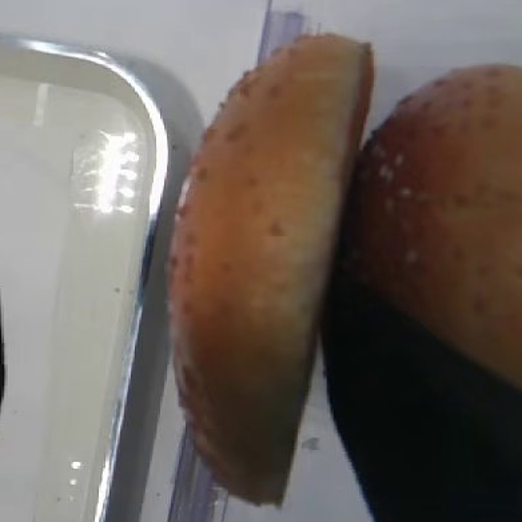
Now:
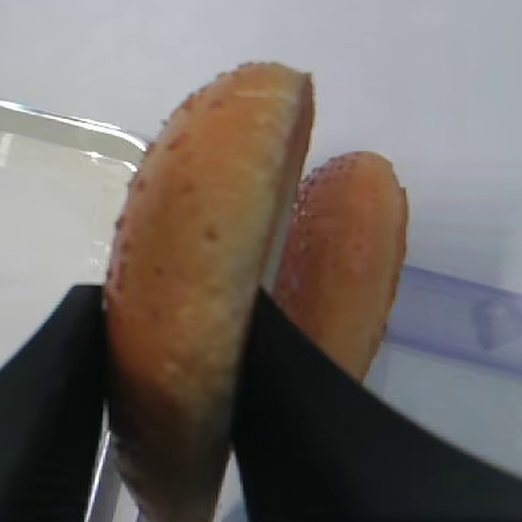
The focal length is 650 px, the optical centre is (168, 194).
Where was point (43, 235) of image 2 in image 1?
[9, 206]
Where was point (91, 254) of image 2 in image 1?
[77, 229]
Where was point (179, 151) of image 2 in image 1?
moved
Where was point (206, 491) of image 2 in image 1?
on the gripper
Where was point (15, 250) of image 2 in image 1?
out of view
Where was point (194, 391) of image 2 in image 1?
moved
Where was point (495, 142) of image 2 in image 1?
out of view
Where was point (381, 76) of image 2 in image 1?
out of view
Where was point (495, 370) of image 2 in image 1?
out of view
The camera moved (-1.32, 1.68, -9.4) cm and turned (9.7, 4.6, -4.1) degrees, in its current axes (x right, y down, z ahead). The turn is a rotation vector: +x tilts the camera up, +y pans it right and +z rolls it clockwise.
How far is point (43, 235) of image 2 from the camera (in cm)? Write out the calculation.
Match in image 1: (9, 206)
Lens distortion: small
Corrected for the turn = (9, 206) rotated by (-9.7, -4.6, 4.1) degrees = (-55, 305)
Parallax in x = -55 - 43 = -98 px
Pixels from centre = -55 - 168 = -223 px
Depth = (focal length * move right - pixels from centre * move ahead) / parallax = (650 * (-1.32) - (-223) * (-9.4)) / (-98) = (-858 - 2096.2) / (-98) = -2954.2 / (-98) = 30.1 cm
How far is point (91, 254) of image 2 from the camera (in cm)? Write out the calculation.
Match in image 1: (77, 229)
Lens distortion: small
Corrected for the turn = (77, 229) rotated by (-9.7, -4.6, 4.1) degrees = (14, 334)
Parallax in y = 334 - 254 = 80 px
Pixels from centre = 334 - 194 = 140 px
Depth = (focal length * move down - pixels from centre * move ahead) / parallax = (650 * 1.68 - 140 * (-9.4)) / 80 = (1092 - (-1316)) / 80 = 2408 / 80 = 30.1 cm
